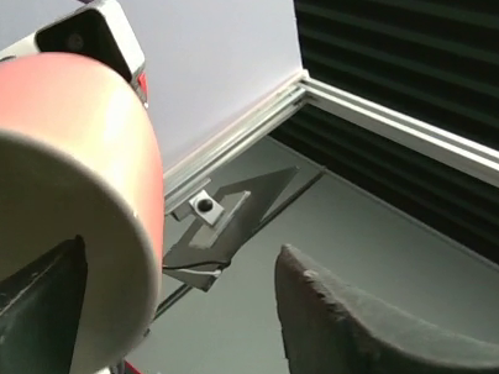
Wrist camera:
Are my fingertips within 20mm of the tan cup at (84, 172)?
no
